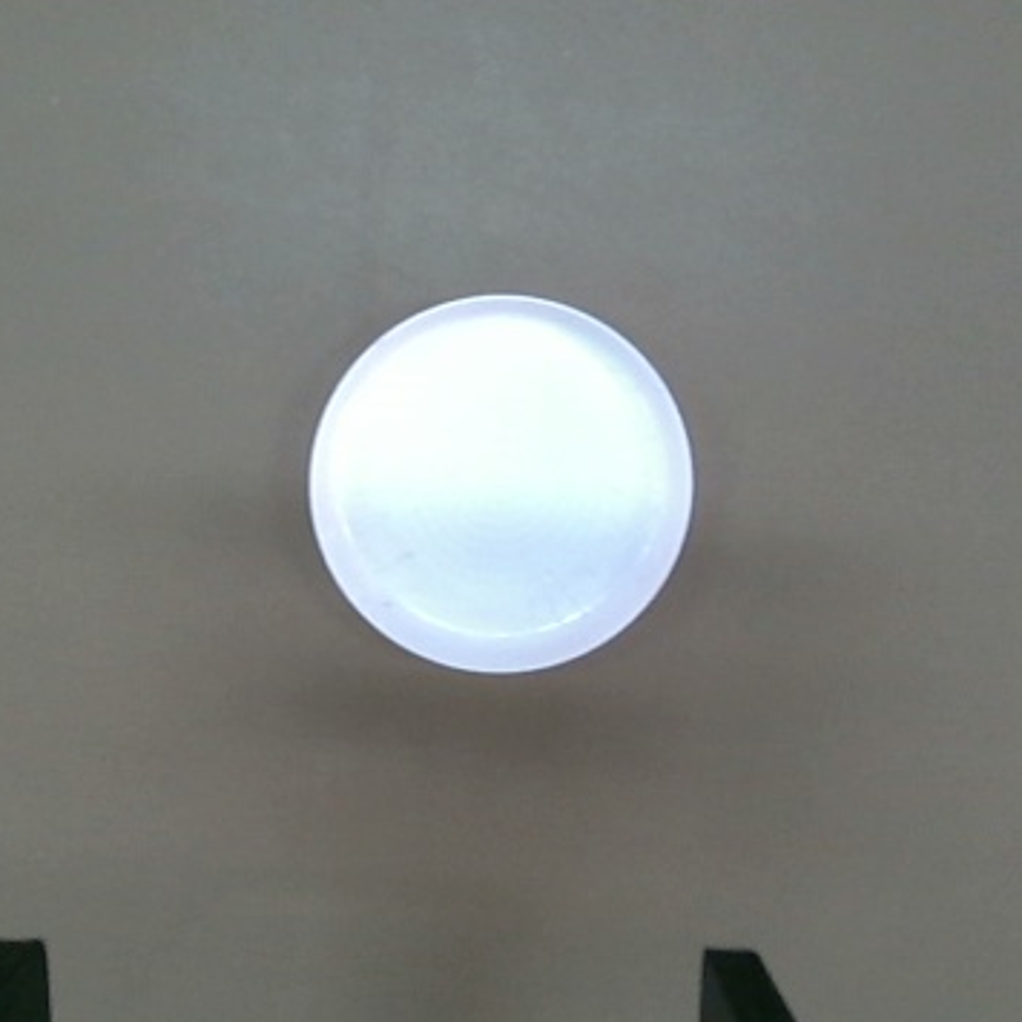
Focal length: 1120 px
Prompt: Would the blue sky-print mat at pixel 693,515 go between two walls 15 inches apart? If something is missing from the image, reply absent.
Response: absent

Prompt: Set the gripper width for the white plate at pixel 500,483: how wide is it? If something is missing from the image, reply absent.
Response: 7.4 inches.

